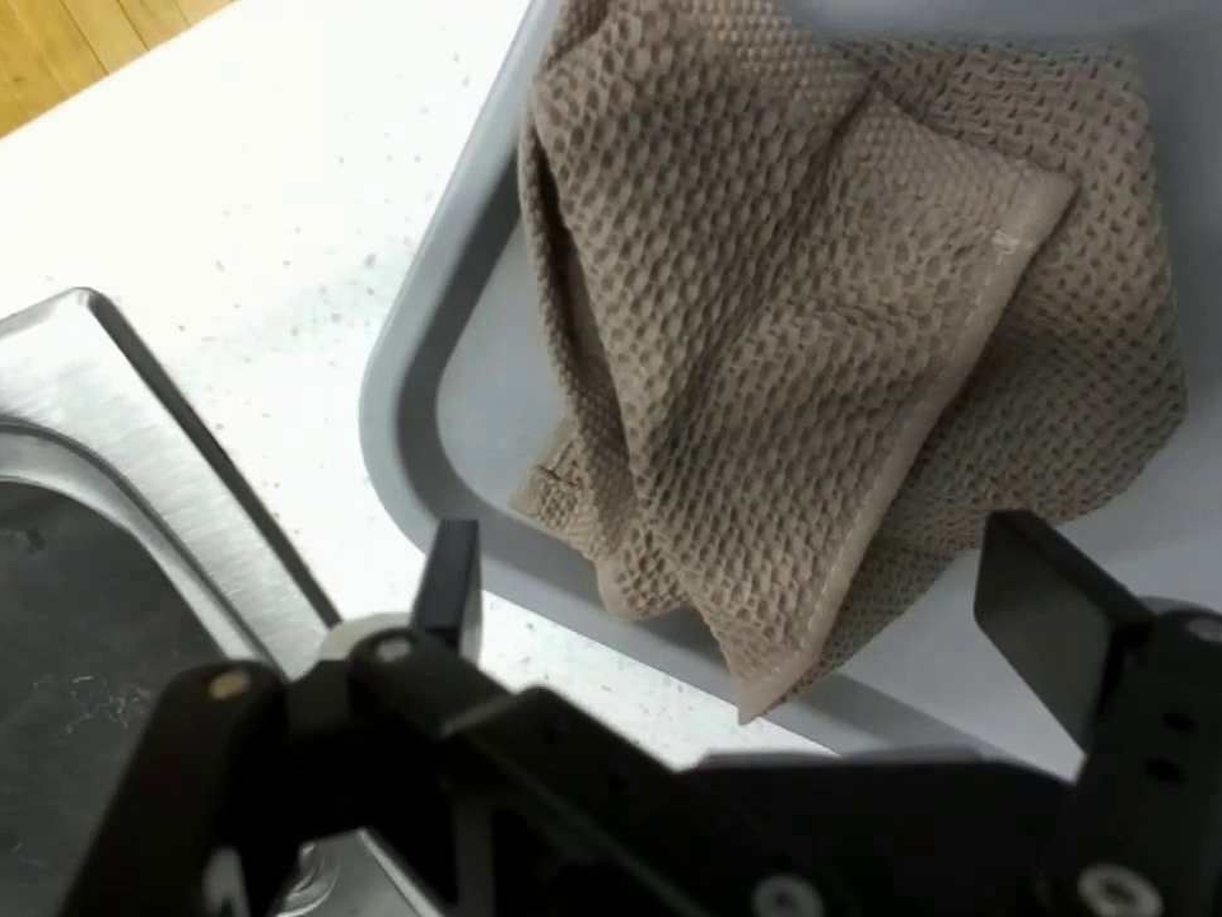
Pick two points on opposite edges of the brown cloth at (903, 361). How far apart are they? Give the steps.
Physical span ≈ 13.9 cm
Edges: (551, 356), (1178, 365)
Apparent span = sqrt((1178 - 551)^2 + (365 - 356)^2) = 627 px
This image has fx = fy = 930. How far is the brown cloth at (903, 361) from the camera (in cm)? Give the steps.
Distance = focal length * physical span / apparent span = 930 * 13.9 / 627 = 20.6 cm
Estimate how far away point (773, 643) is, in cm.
22.8
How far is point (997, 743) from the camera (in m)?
0.323
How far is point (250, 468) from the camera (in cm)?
29.7
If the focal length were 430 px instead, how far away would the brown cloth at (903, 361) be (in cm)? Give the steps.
Distance = focal length * physical span / apparent span = 430 * 13.9 / 627 = 9.5 cm
